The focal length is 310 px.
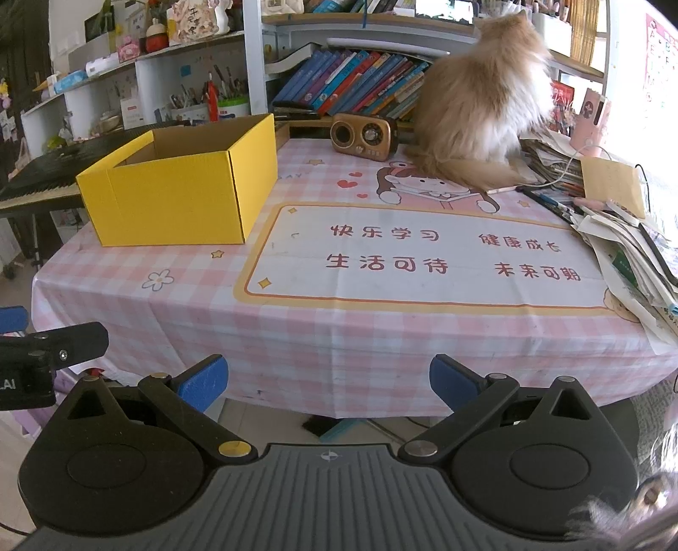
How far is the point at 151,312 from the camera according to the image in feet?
1.017

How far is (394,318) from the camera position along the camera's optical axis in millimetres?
281

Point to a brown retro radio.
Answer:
[364,137]

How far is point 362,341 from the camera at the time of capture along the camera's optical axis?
0.282 metres

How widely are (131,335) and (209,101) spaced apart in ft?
2.151

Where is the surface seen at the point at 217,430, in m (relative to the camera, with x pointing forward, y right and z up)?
(0.060, -0.024, -0.032)

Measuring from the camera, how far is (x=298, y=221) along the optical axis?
412mm

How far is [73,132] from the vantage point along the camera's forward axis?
2.639 ft

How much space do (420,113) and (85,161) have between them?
0.903m

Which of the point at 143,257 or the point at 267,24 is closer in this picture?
the point at 143,257

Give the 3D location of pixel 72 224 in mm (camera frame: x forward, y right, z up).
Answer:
(1105, -1188, 267)

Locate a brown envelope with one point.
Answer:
[610, 186]

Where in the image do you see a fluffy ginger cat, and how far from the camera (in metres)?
(479, 101), 0.471 metres

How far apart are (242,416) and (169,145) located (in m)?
0.833

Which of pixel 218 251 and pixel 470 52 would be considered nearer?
pixel 218 251

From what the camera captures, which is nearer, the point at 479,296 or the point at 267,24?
the point at 479,296

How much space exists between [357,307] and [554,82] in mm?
903

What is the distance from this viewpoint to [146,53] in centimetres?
63.8

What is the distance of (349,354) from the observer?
0.293m

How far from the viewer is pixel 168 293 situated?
0.307 metres
